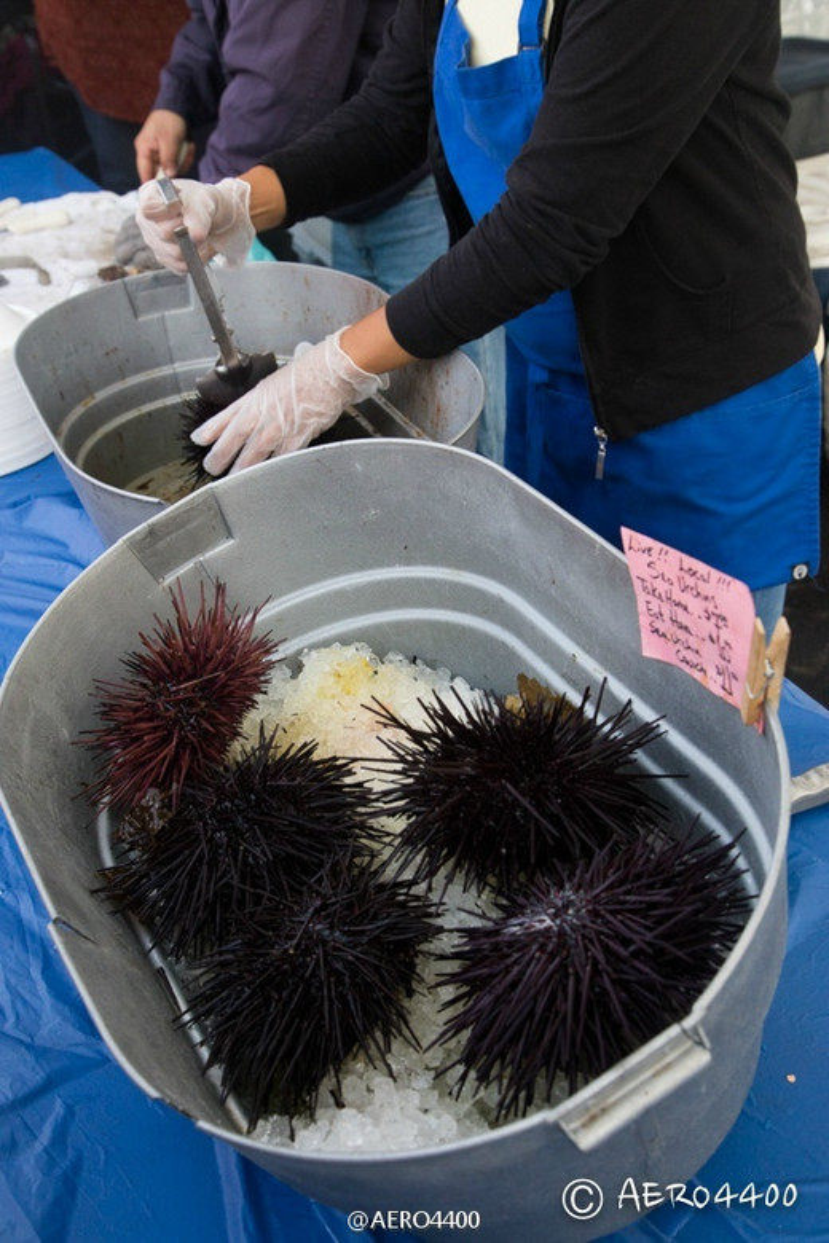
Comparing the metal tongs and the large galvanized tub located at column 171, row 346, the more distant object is the large galvanized tub.
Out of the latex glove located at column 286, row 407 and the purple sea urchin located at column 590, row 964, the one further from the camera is the latex glove.
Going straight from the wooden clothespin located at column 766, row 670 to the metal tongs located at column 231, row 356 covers 0.77 meters.
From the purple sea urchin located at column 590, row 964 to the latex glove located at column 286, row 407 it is 0.67 meters.
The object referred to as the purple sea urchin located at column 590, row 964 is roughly 0.21 meters long.
